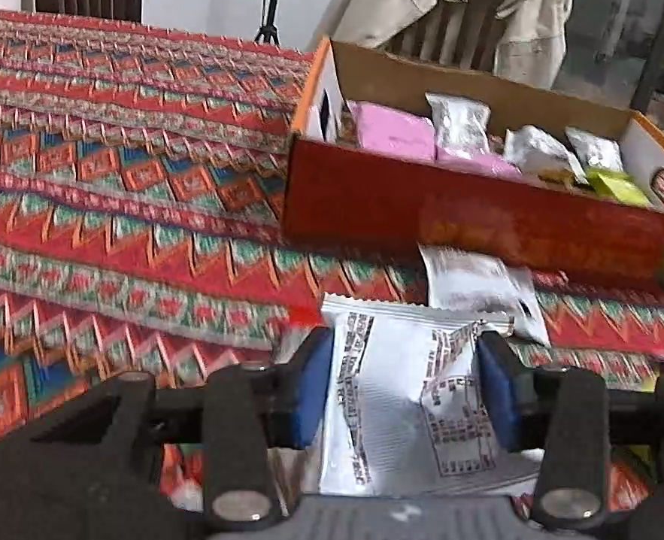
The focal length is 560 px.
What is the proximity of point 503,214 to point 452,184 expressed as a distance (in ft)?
0.128

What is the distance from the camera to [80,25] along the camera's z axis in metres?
0.612

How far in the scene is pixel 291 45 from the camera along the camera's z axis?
5.841 ft

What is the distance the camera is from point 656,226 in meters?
0.319

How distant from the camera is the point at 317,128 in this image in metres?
0.372

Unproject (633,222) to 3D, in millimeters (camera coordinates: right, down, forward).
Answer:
(190, -27, 320)

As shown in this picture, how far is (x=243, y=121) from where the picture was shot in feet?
1.529

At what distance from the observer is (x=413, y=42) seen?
4.116ft

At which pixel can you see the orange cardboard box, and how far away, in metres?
[503, 222], 0.325 metres

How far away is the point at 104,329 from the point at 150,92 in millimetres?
300

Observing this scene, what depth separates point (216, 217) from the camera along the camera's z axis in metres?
0.351

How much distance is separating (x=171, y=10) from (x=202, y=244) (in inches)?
55.56

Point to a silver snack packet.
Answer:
(405,411)

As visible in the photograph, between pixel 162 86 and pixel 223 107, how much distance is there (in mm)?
72

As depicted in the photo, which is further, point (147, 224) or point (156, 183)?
point (156, 183)

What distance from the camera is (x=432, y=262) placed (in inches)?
12.75

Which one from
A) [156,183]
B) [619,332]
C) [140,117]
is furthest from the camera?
[140,117]

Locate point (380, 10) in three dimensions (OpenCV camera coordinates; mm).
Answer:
(98, -583, 1169)

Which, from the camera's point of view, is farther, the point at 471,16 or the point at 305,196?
the point at 471,16
